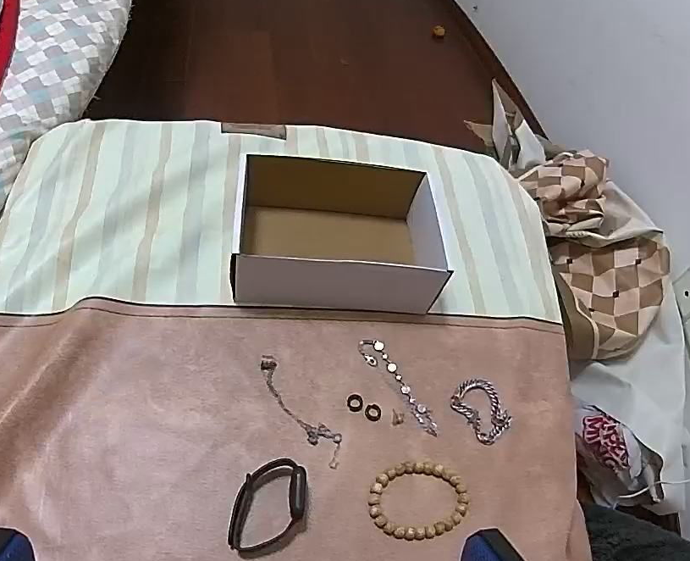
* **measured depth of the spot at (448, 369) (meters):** 0.46
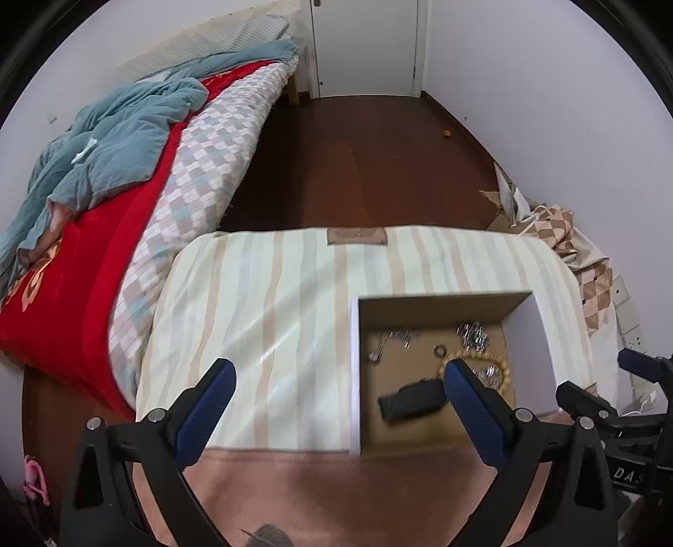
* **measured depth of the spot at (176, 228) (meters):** 0.34
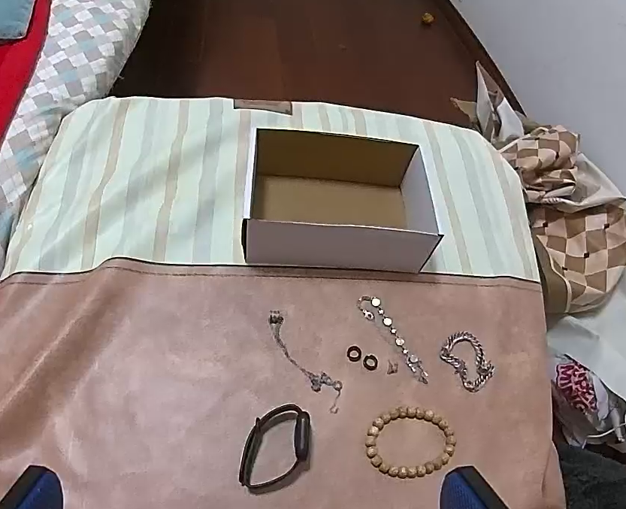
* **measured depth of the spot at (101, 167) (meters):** 0.49
